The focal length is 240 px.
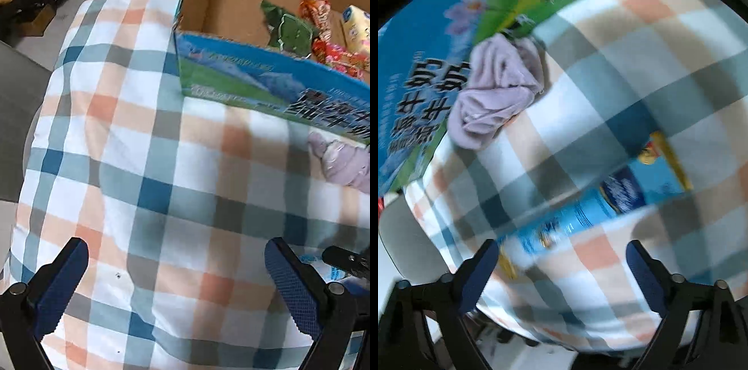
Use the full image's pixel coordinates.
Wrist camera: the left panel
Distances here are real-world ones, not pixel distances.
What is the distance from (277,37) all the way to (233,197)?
0.17 m

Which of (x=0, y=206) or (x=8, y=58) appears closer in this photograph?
(x=8, y=58)

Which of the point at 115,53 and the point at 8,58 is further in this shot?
the point at 8,58

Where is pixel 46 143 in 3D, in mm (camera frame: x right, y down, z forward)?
(-167, -48, 243)

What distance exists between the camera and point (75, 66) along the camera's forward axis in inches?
9.29

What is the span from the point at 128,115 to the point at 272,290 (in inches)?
9.00

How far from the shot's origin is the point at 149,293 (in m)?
0.20

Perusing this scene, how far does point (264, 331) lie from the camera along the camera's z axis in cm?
19.6

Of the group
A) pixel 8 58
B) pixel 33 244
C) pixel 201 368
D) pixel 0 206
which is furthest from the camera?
pixel 0 206

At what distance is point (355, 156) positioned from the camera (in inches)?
7.55

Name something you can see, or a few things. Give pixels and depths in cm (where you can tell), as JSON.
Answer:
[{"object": "cardboard box", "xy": [299, 97], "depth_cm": 16.9}, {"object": "yellow tissue pack", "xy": [366, 38]}, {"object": "orange snack packet", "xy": [315, 9], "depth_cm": 19.4}, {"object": "crumpled lilac cloth", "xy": [352, 163], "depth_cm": 19.1}, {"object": "checked tablecloth", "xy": [135, 150], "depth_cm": 22.4}, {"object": "green snack packet", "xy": [290, 30], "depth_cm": 18.2}]

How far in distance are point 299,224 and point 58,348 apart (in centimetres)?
30.3

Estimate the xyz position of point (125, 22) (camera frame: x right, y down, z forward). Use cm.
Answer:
(-7.5, -21.0, 24.4)

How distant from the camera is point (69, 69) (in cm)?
23.8

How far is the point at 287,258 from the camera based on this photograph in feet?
0.29

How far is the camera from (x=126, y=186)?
0.717 ft

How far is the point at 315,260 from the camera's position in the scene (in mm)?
201

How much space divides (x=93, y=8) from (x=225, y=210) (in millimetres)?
336
